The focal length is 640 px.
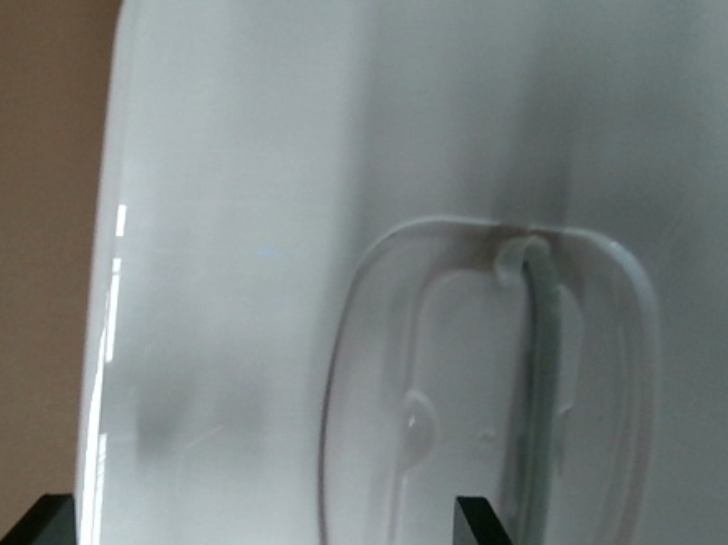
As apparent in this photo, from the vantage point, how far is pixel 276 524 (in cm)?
19.2

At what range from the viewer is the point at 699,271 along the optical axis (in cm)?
20.5

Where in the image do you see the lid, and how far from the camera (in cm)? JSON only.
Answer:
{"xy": [269, 165], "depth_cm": 18.4}

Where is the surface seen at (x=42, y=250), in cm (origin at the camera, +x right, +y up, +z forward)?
(-16.1, 1.1, 30.7)

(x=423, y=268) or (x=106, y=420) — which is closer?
(x=106, y=420)

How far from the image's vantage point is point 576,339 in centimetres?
20.6

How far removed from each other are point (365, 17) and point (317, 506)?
0.479ft

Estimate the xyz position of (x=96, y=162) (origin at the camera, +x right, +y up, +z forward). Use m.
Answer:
(-0.132, 0.054, 0.304)

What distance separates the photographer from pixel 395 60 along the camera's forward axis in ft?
0.62

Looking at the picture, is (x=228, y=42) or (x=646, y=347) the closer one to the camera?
(x=228, y=42)

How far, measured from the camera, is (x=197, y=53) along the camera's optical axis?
0.575 ft

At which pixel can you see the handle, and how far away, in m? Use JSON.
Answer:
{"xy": [542, 379], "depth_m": 0.202}

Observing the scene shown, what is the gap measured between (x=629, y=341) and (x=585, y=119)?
70 millimetres

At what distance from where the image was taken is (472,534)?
134 millimetres

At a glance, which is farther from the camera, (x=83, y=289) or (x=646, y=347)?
(x=83, y=289)

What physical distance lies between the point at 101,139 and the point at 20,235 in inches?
2.50

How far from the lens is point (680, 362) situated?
0.20 metres

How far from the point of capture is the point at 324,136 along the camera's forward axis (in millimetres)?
186

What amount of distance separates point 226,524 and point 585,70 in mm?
175
